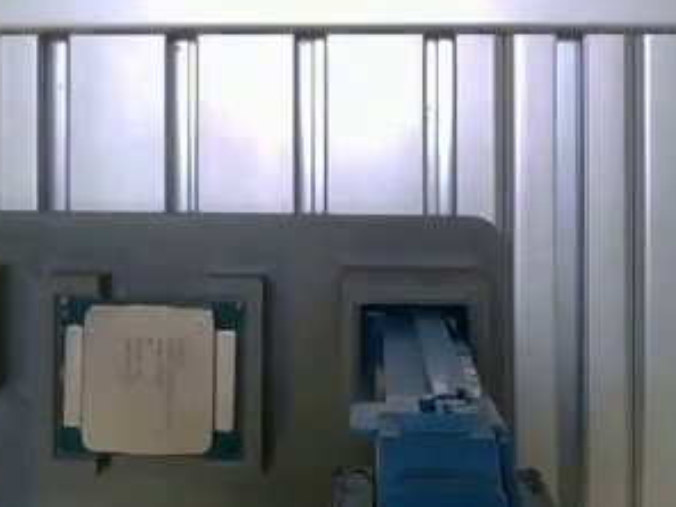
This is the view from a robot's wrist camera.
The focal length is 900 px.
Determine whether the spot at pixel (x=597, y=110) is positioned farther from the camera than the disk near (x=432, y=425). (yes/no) yes
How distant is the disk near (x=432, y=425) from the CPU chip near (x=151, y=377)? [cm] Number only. 14.8
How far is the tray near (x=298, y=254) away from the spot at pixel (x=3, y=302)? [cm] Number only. 8.8
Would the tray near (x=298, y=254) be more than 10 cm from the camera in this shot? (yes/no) yes
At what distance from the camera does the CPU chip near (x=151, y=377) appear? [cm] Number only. 26.0
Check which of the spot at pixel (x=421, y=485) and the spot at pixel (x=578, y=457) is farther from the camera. spot at pixel (x=578, y=457)
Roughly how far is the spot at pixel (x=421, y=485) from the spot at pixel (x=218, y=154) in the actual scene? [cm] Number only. 17.4
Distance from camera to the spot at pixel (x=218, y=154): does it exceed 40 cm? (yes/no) no
